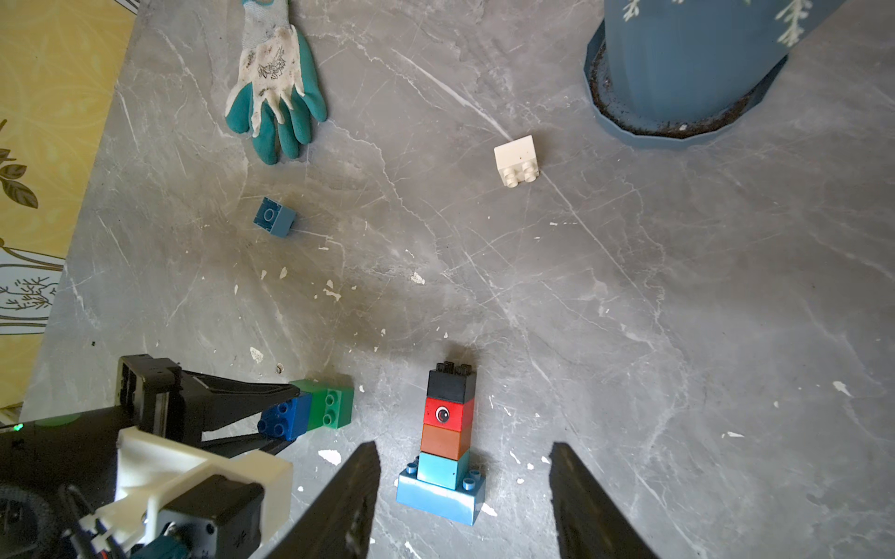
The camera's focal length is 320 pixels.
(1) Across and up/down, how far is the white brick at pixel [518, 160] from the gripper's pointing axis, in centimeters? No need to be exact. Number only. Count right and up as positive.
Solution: [5, 6]
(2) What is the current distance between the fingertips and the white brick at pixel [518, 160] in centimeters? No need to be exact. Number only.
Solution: 22
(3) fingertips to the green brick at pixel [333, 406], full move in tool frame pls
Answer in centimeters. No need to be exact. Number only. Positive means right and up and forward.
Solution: [-11, -13, 14]
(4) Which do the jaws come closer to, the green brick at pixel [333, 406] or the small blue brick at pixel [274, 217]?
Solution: green brick
